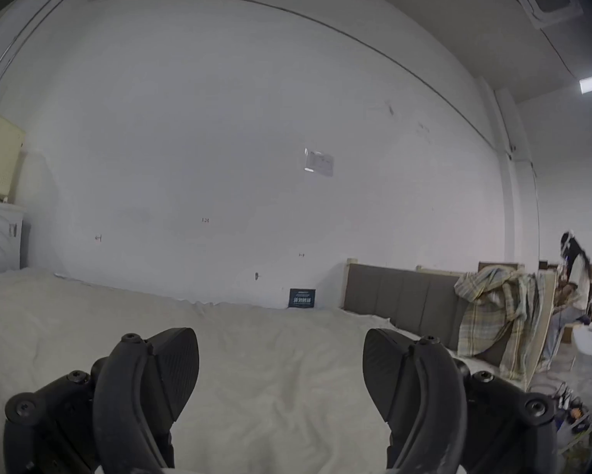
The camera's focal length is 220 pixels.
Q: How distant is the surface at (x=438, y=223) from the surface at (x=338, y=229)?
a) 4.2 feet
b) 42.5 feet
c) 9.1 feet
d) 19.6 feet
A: a
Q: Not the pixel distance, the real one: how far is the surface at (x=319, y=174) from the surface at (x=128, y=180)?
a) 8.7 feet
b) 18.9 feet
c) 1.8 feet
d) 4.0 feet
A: d
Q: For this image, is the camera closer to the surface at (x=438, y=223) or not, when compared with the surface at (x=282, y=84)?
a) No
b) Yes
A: a
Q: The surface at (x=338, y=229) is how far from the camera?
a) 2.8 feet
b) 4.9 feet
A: b
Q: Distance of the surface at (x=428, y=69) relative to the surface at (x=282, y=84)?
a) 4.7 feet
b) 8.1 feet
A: b
